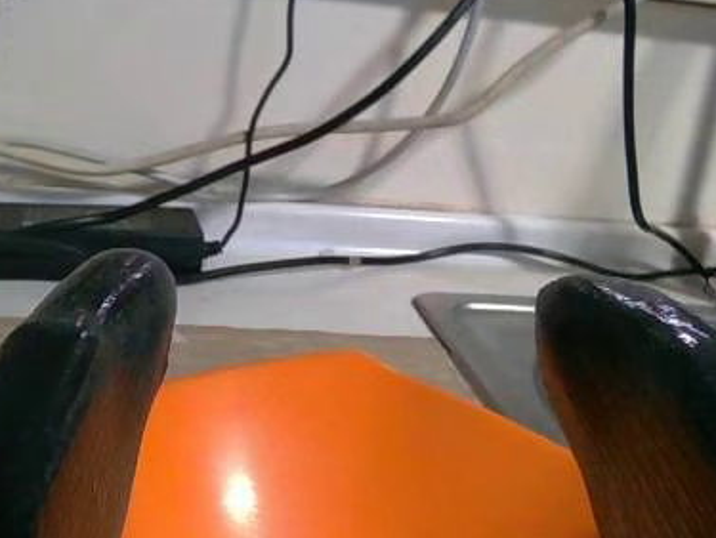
**From where this photo was taken, how far away is pixel (371, 65)? No need to be exact.**
52 centimetres

**Can you estimate how far pixel (233, 199) is from pixel (596, 380)? No need to be exact.**
44 centimetres

**Distance of pixel (640, 407) from the lens? No need to be exact.**
8 centimetres

**Would you say pixel (380, 140) lies more than 30 centimetres from where the camera is? Write 1 for yes and 0 for no.**
1

**Is pixel (596, 380) nearer the camera than pixel (457, 239), or is it the reverse?**
pixel (596, 380)

